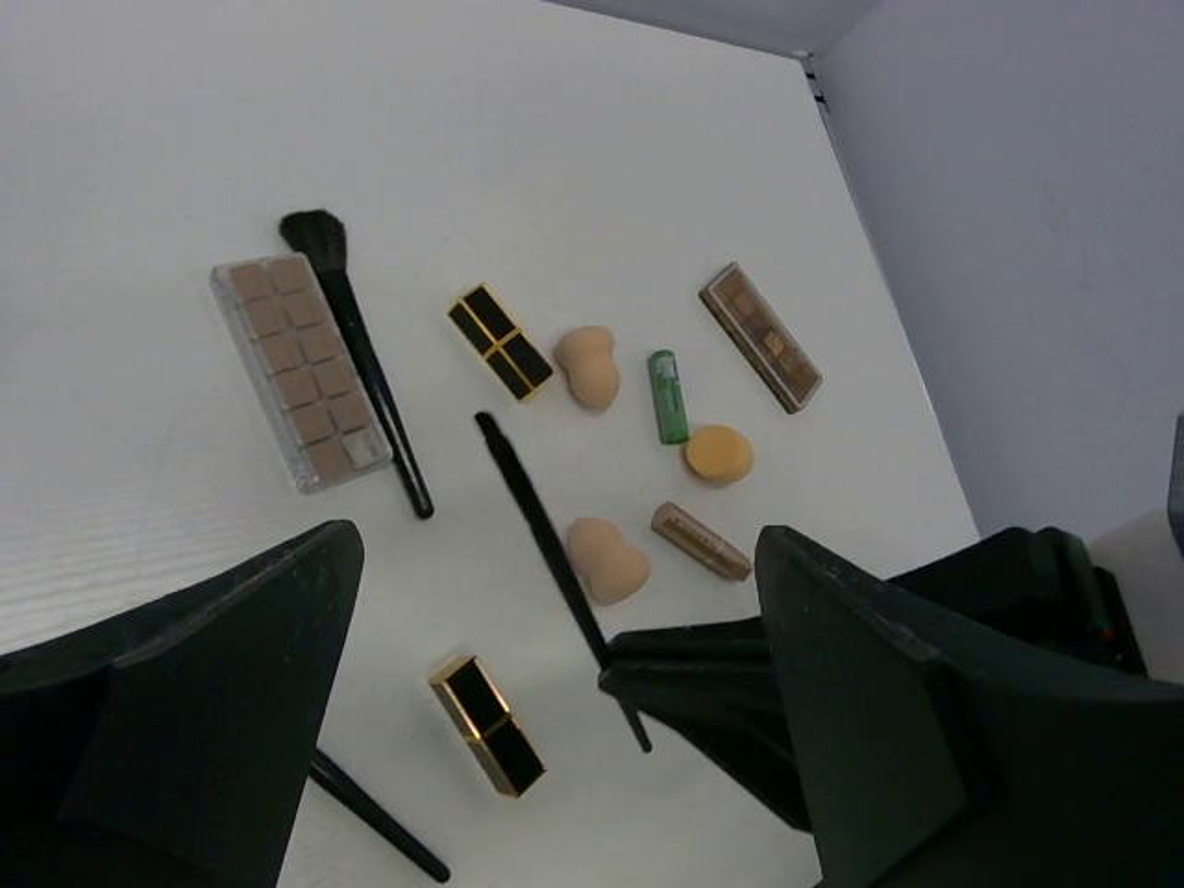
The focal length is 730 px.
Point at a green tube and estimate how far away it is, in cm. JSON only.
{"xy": [666, 396], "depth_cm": 51.3}
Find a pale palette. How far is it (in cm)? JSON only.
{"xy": [296, 370], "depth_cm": 38.2}
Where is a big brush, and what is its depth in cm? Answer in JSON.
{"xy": [363, 348], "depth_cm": 40.7}
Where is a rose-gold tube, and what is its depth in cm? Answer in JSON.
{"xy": [700, 539], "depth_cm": 48.8}
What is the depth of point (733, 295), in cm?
58.8
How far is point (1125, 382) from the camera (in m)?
0.638
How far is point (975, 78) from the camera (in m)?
0.695
